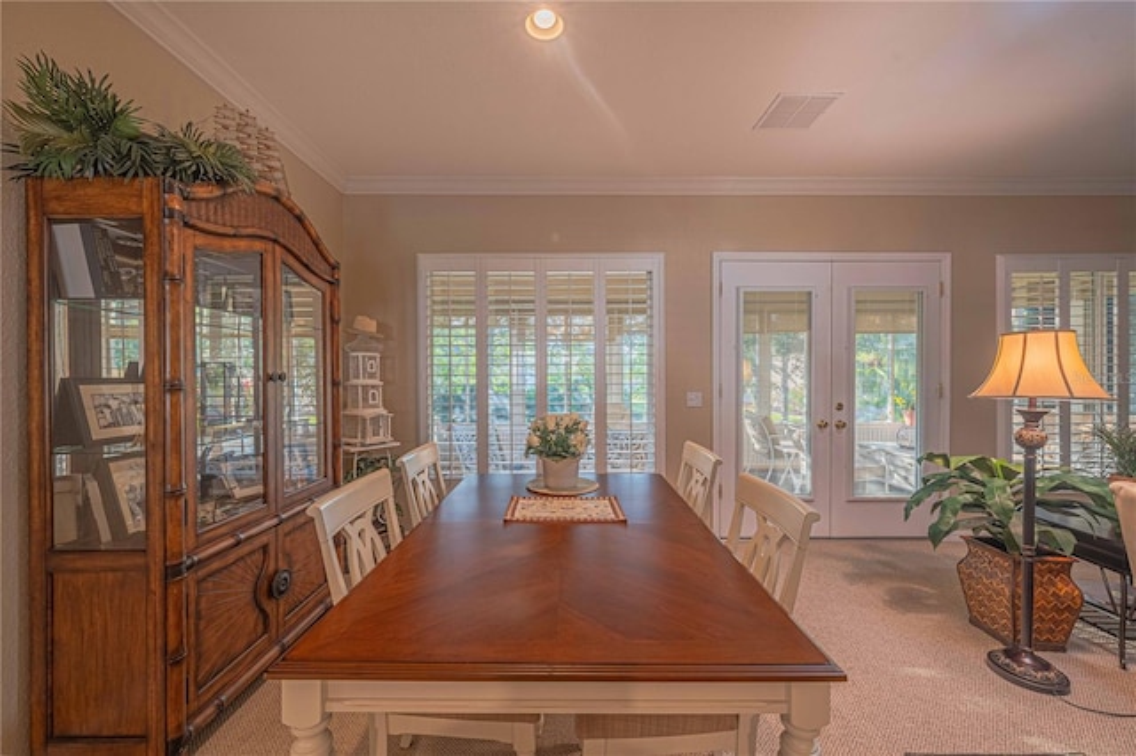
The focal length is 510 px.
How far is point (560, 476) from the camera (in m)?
2.21
